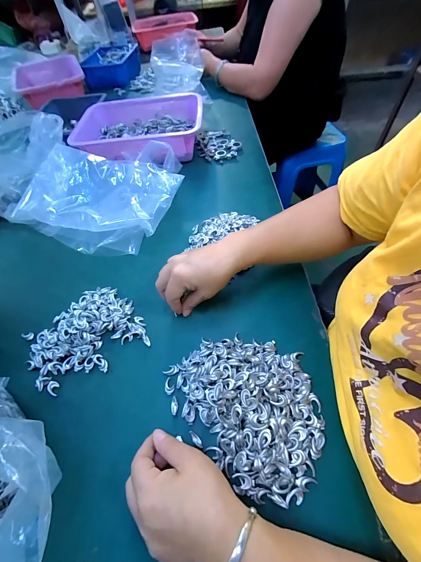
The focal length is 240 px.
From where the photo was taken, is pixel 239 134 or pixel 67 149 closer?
pixel 67 149

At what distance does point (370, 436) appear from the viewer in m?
0.186

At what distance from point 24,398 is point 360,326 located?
398 mm

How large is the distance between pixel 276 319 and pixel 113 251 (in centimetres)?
31.0

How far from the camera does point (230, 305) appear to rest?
364mm

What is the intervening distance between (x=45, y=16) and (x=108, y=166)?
240.2 cm

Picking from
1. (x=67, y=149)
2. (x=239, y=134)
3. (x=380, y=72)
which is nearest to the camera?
(x=67, y=149)

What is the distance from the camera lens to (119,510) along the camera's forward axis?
242mm

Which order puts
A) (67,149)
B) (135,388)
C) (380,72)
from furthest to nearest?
(380,72) → (67,149) → (135,388)

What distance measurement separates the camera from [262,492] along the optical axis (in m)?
0.239

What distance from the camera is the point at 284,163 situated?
1.100 metres

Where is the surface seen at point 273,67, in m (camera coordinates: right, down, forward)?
(0.183, -0.622, 0.708)

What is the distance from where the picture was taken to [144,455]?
23.9 centimetres

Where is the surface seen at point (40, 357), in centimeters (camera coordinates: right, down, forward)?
(-23.1, 10.4, 33.1)

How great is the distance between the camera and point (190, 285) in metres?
0.306

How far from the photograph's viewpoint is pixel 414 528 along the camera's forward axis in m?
0.146

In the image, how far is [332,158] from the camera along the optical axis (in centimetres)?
107.0

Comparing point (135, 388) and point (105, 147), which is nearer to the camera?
point (135, 388)

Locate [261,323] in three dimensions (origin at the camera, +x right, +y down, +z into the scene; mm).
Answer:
(72, 60, 346)

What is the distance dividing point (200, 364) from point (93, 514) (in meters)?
0.176

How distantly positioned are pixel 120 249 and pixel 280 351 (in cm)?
32.4

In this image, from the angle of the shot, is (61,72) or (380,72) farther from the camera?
(380,72)

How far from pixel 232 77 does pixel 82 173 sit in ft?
2.026
